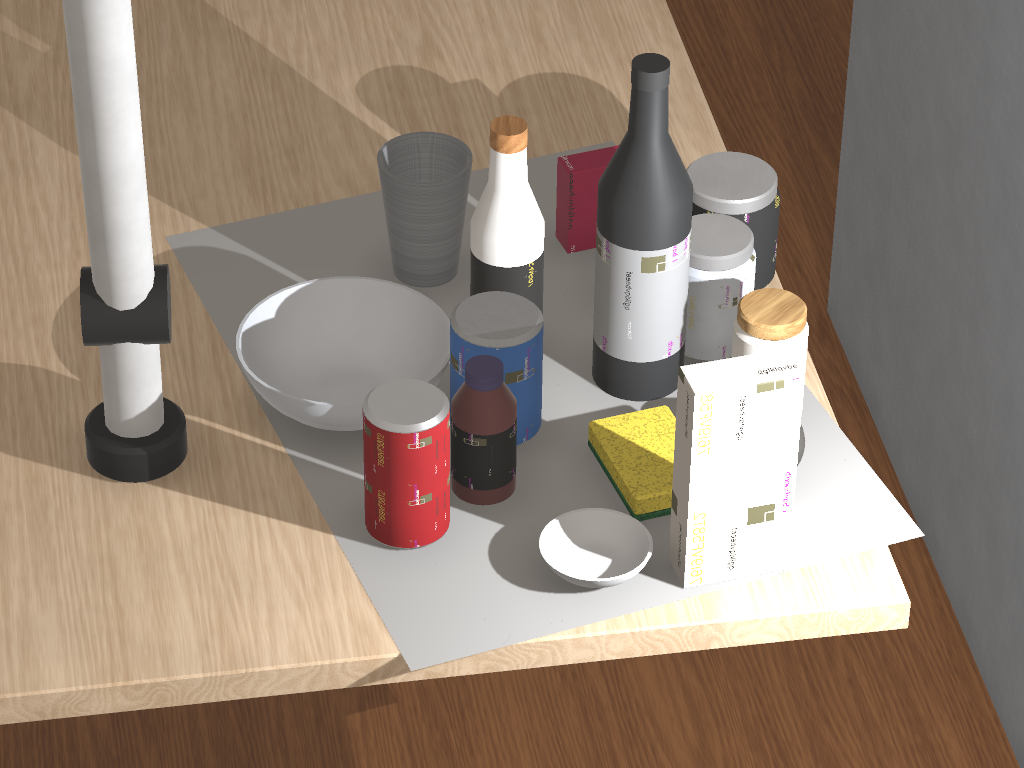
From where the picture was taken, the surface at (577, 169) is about 9 feet away.
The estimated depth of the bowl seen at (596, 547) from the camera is 8 feet.
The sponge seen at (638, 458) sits 8 feet from the camera.
